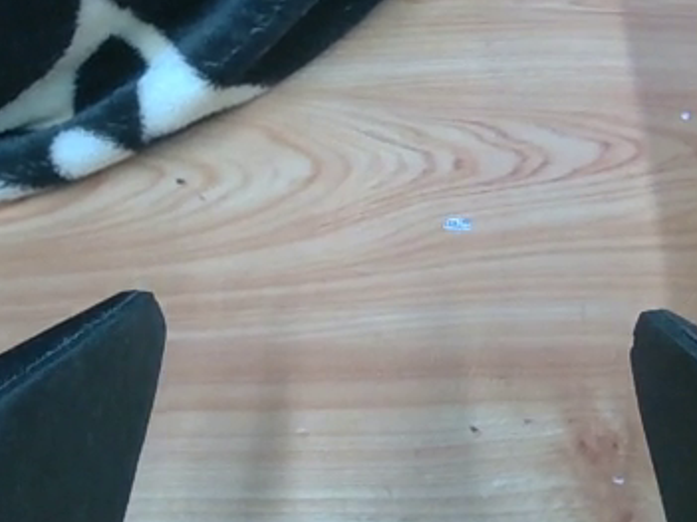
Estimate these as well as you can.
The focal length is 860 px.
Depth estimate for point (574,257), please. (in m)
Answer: Point (574,257) sits about 0.243 m away.
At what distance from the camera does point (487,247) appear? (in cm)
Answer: Point (487,247) sits about 24.7 cm away.
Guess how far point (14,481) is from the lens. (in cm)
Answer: Maybe 10.5 cm.
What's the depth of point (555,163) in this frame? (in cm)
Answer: Depth: 25.8 cm.
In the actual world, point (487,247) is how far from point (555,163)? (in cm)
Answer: 3.6 cm
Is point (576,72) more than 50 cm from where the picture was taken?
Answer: no
